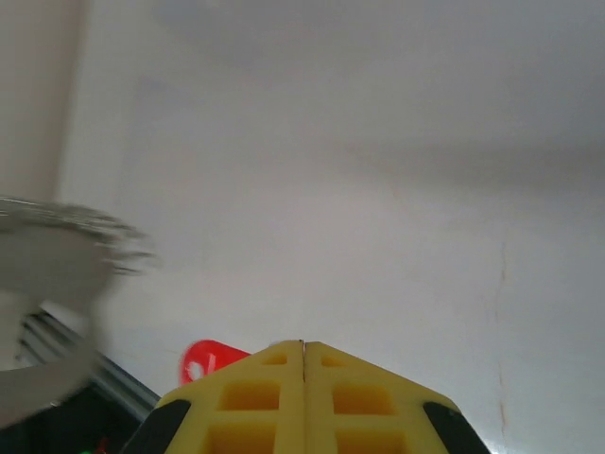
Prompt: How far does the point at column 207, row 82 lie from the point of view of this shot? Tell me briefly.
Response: 394mm from the camera.

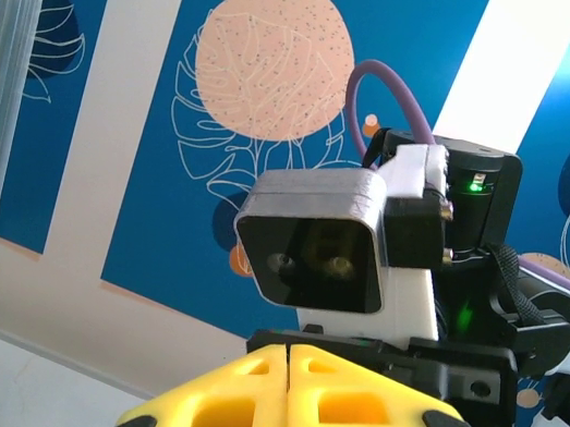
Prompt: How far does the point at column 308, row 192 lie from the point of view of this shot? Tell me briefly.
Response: 126mm from the camera.

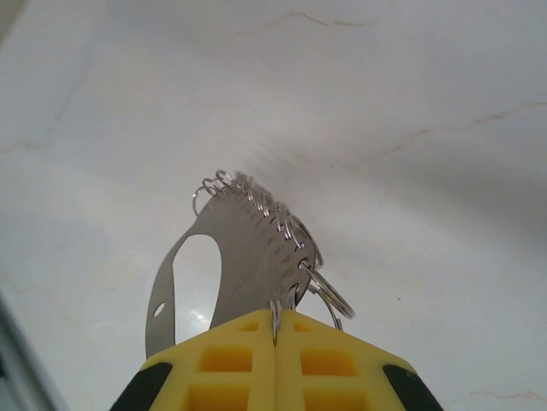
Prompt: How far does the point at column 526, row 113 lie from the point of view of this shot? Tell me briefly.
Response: 211mm from the camera.

